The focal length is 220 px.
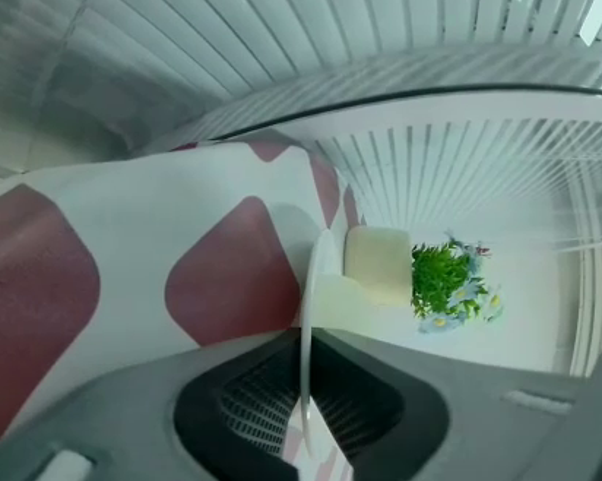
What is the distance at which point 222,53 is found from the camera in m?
0.14

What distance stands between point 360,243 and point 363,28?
210 mm

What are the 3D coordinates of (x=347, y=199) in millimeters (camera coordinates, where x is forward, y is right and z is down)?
(276, 59, -53)

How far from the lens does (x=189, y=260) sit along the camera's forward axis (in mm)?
96

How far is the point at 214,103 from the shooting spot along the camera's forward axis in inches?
7.93

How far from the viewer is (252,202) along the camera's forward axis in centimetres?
10.7

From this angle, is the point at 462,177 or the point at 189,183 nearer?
the point at 189,183

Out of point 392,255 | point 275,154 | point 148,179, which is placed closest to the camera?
point 148,179

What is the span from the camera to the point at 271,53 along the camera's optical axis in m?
0.14

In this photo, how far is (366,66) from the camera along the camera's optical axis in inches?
5.32

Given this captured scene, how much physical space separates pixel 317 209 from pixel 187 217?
11.0cm

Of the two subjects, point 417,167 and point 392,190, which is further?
point 392,190

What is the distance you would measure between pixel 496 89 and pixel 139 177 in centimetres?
22.3

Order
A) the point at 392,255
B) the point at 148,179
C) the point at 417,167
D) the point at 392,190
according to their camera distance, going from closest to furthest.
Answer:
the point at 148,179
the point at 392,255
the point at 417,167
the point at 392,190

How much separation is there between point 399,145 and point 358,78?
0.465 ft

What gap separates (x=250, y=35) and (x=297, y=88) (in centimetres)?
5.7

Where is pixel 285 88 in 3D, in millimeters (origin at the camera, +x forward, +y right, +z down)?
(168, -15, -134)

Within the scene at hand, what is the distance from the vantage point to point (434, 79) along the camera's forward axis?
11.7 cm

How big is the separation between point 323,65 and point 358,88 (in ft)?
0.13

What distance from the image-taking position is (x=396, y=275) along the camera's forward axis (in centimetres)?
22.9

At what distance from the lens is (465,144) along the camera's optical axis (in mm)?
224

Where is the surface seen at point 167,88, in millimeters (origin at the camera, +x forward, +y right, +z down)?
(177, -139, -153)

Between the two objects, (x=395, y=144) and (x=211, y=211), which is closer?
(x=211, y=211)
